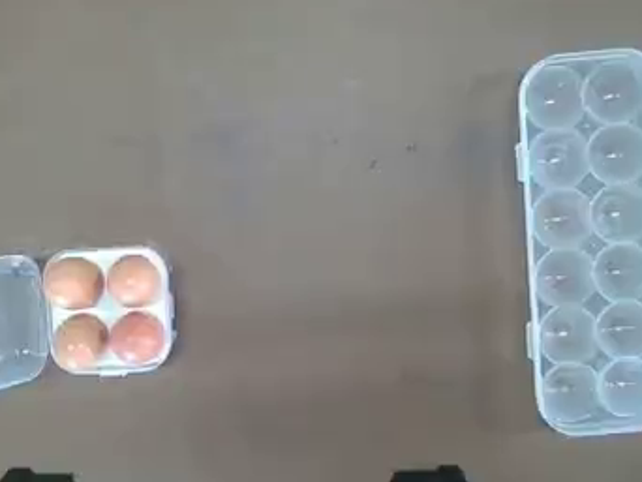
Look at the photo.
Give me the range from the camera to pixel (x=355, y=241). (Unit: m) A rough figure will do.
Roughly 0.62 metres.
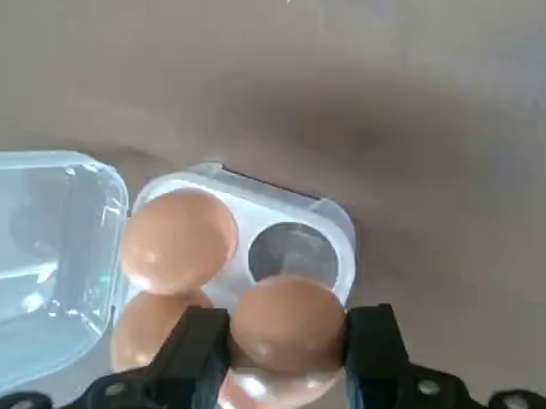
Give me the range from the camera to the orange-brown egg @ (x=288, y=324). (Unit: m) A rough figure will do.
Roughly 0.13 metres.
